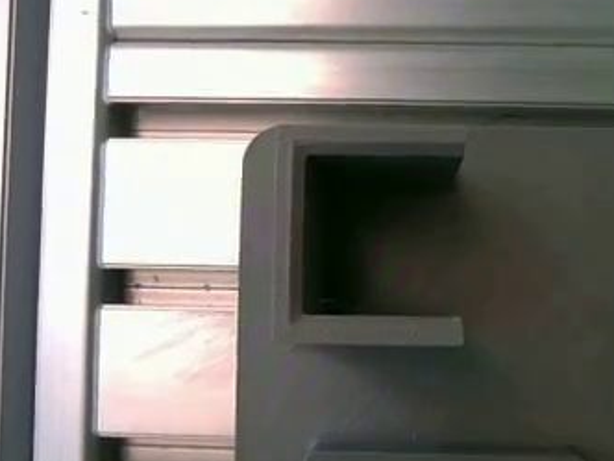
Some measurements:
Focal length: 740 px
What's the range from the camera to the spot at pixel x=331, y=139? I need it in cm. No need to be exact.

About 13 cm.

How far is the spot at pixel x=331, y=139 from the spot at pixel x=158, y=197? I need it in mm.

Close to 63 mm.

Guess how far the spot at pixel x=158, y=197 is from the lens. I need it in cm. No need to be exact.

Maybe 18 cm.

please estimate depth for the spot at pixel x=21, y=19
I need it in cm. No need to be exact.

I'd say 19 cm.

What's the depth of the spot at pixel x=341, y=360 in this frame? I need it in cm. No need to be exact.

Depth: 16 cm.

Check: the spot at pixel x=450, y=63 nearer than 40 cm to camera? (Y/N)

Y

